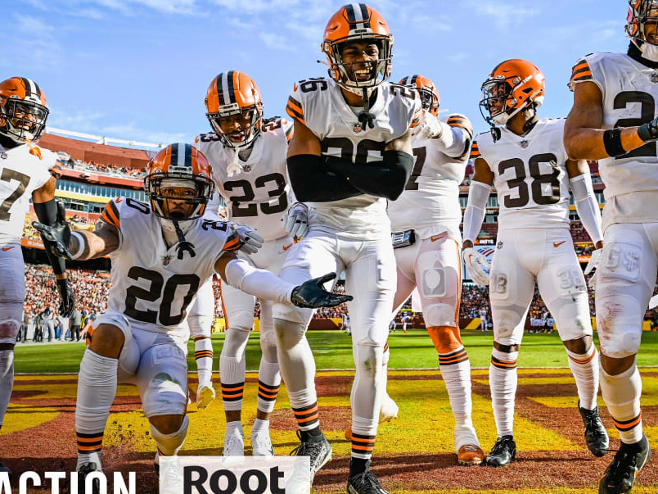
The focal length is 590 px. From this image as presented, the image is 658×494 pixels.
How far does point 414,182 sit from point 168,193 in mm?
2323

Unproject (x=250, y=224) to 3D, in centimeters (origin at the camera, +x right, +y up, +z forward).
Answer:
(-66, 19, 498)

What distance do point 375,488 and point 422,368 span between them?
28.3ft

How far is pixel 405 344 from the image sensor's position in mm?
20460

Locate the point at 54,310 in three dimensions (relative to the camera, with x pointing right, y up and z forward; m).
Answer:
(-14.16, -3.26, 30.92)

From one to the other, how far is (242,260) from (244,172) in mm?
1352

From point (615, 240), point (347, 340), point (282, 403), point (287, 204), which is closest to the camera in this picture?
point (615, 240)

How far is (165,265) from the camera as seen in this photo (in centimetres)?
382

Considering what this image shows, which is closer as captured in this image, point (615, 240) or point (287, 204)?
point (615, 240)

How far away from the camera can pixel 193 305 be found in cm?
636

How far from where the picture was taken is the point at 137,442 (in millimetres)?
4793

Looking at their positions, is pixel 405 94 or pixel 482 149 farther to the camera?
pixel 482 149

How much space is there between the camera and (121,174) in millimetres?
55349

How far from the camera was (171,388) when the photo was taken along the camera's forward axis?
3522 millimetres

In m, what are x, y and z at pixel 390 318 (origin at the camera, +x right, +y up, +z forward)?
(0.40, -0.46, 3.80)

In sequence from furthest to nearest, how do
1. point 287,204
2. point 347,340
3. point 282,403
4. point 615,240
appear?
point 347,340 → point 282,403 → point 287,204 → point 615,240

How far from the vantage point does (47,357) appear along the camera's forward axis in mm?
16158

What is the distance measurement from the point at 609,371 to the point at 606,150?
1.32 meters

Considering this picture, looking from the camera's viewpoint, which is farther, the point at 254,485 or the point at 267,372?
the point at 267,372

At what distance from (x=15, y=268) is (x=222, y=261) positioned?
2.04 meters

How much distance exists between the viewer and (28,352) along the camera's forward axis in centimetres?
1843

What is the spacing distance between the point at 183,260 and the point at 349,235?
1.09 m

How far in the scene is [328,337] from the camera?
2665 centimetres
